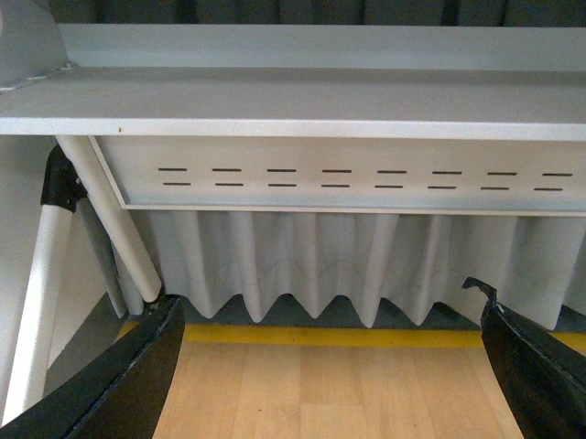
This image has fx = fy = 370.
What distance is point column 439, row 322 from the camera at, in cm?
Approx. 83.0 cm.
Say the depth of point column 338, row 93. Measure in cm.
Approx. 48.2 cm.
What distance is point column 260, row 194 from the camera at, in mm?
Approx. 640 mm.
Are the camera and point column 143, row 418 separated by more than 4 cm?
Yep.
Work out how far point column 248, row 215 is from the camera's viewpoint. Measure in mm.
Approx. 680 mm.
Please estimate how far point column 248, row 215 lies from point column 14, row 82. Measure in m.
Approx. 0.386 m.
